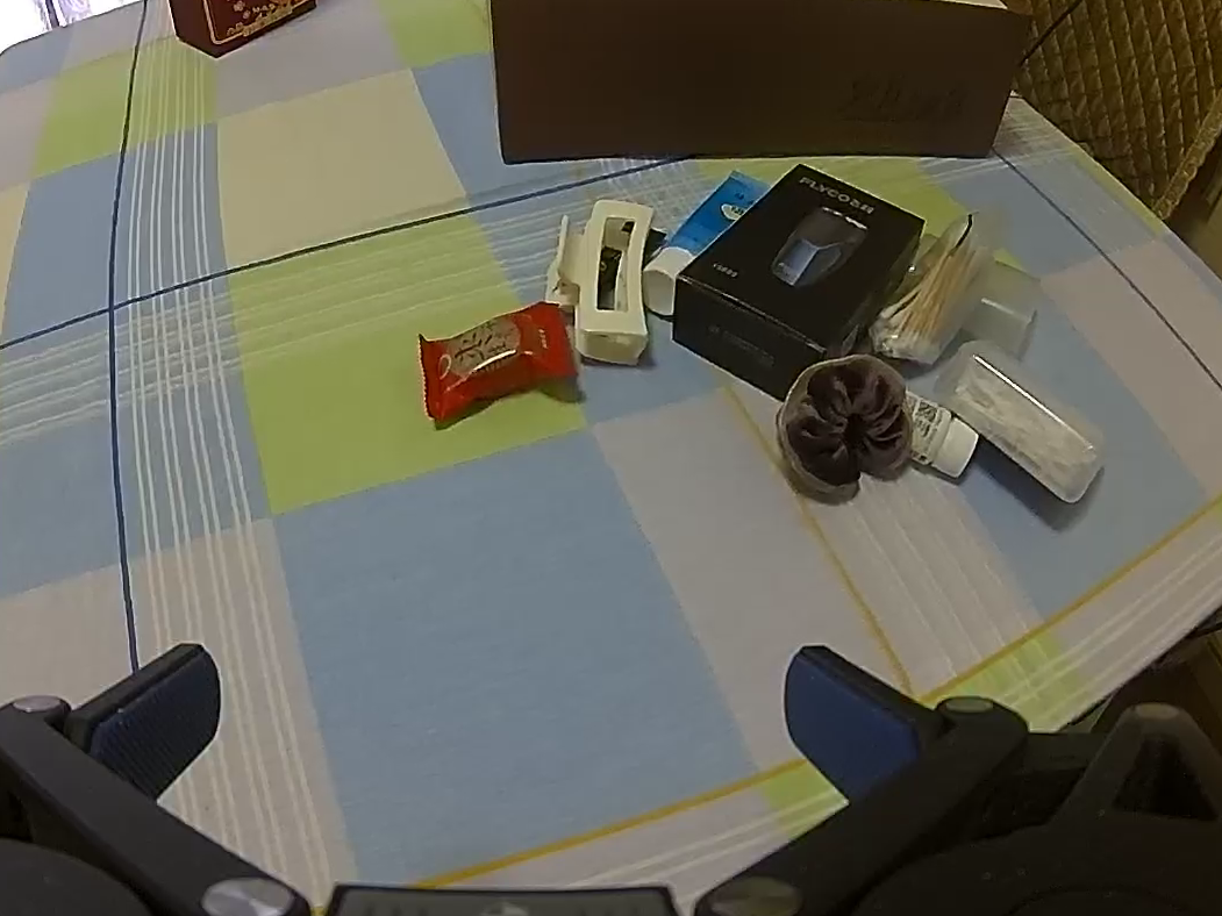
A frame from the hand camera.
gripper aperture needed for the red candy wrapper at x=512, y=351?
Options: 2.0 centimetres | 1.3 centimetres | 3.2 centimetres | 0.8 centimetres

3.2 centimetres

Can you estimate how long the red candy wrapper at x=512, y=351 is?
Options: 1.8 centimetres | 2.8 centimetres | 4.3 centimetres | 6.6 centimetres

6.6 centimetres

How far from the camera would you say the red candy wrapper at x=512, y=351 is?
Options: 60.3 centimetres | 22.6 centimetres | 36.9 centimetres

36.9 centimetres

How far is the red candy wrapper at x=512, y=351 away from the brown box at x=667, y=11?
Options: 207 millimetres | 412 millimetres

207 millimetres

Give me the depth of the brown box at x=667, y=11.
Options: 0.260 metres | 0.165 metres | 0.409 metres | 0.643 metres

0.409 metres

